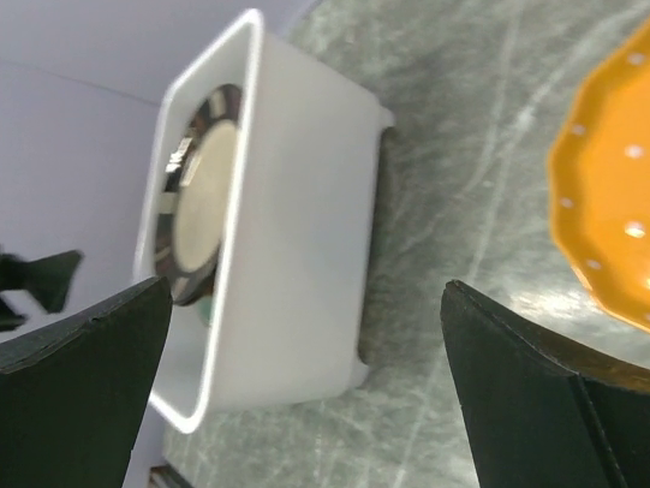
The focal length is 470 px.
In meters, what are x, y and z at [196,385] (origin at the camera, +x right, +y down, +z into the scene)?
(-0.125, 0.137, 0.459)

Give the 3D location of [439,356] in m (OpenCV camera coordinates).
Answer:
(0.092, 0.091, 0.384)

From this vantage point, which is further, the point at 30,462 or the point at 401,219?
the point at 401,219

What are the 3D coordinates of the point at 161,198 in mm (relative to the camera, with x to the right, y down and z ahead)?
(-195, -54, 559)

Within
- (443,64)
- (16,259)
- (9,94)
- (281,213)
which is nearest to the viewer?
(281,213)

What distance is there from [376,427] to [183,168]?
34.9 centimetres

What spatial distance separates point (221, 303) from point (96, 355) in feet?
0.788

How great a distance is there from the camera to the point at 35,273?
505 mm

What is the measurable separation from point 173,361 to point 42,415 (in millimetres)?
477

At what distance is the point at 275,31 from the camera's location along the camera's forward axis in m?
0.748

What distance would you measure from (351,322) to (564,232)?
20.3 centimetres

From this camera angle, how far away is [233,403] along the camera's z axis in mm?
352

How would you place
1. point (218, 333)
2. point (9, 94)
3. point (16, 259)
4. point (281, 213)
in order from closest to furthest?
point (218, 333) < point (281, 213) < point (16, 259) < point (9, 94)

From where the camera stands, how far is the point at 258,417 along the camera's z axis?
60.7 centimetres

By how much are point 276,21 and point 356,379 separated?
22.12 inches

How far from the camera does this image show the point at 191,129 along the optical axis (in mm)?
536

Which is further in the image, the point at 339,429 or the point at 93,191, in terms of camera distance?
the point at 93,191

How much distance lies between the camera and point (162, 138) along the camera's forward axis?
1.884ft

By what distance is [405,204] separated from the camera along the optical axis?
0.445m

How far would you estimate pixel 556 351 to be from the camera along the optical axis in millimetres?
88

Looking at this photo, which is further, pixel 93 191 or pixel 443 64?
pixel 93 191

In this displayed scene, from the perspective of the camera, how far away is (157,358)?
140 millimetres

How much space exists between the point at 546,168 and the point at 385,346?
0.207 metres
